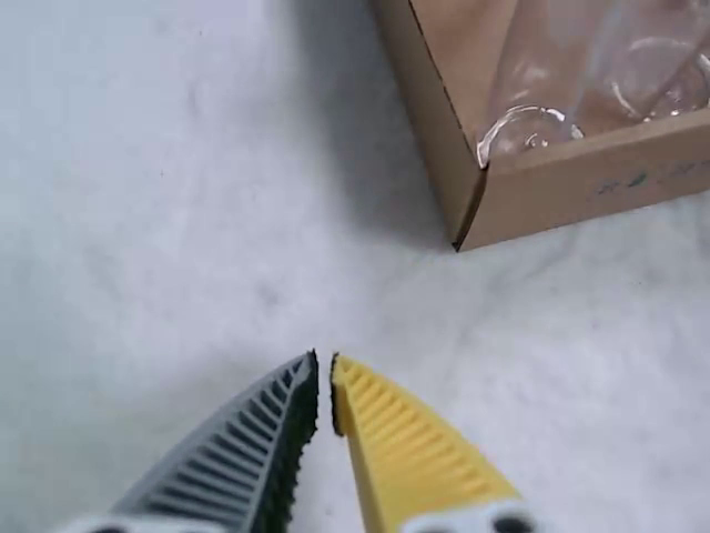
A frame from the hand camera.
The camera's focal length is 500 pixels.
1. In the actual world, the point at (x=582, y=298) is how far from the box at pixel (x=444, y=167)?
Roughly 0.067 metres.
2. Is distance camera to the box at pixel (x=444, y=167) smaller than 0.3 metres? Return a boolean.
True
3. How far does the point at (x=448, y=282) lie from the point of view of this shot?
Roughly 0.181 metres.
